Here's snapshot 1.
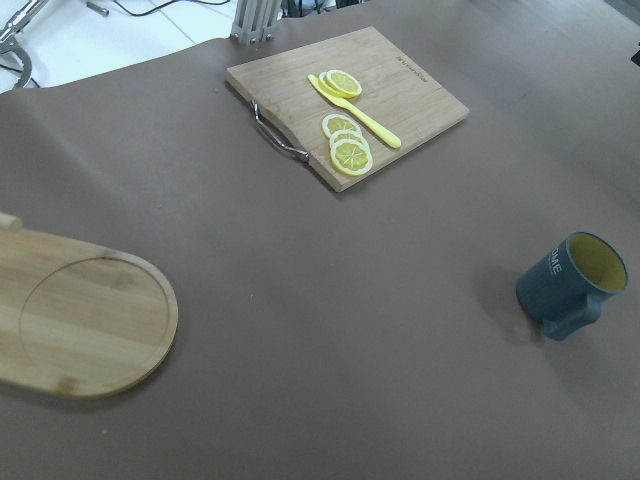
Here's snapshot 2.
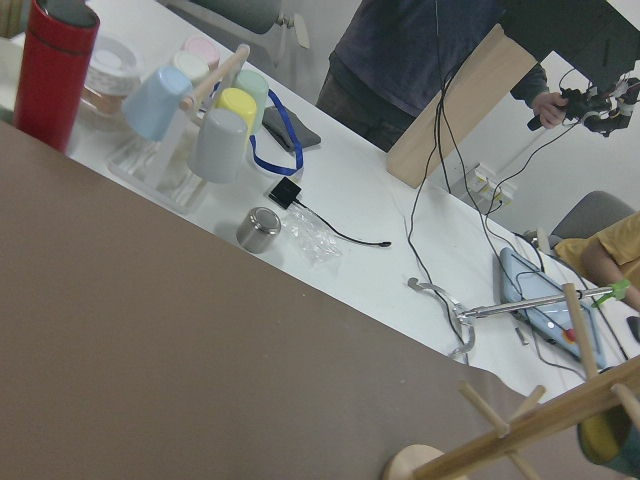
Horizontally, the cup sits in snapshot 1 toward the right.
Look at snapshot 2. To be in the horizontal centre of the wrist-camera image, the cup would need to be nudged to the right.
